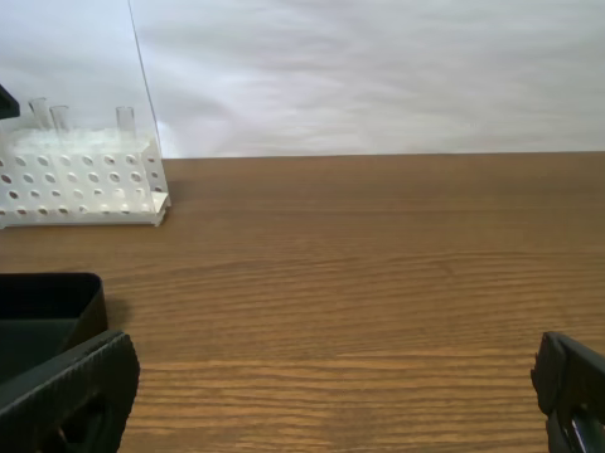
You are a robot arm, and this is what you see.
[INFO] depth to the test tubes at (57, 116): 0.602 metres.
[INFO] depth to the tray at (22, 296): 0.342 metres.
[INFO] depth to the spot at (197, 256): 0.425 metres.
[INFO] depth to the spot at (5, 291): 0.341 metres.
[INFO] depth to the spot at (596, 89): 0.565 metres.
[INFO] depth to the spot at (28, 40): 0.554 metres.
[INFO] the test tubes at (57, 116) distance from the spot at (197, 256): 0.347 metres.
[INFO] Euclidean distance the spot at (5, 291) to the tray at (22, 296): 0.012 metres.
